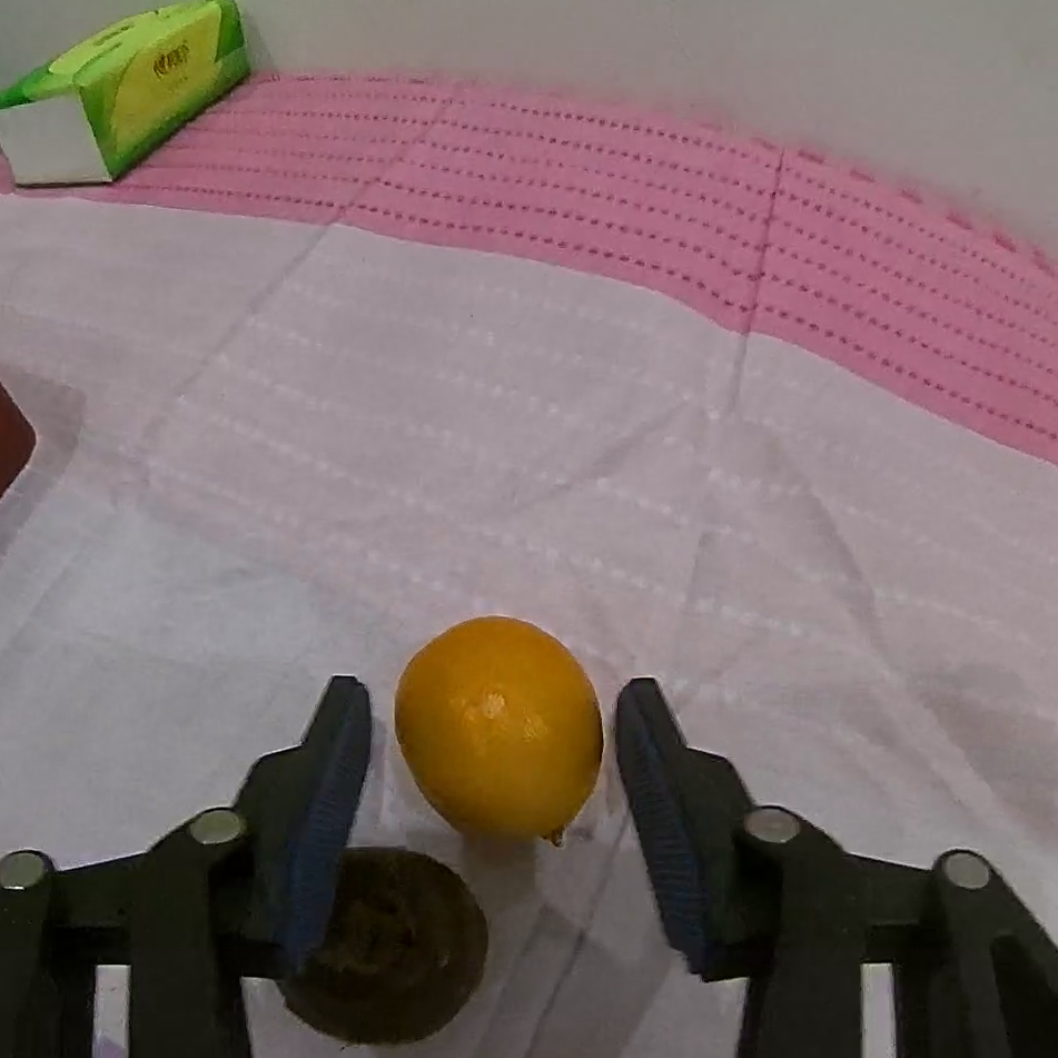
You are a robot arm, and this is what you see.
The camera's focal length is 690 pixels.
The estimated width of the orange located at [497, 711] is 35 millimeters.
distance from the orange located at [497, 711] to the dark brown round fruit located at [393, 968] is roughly 47 millimeters
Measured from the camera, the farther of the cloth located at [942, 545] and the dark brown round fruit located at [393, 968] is the cloth.
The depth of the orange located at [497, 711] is 105 millimeters.
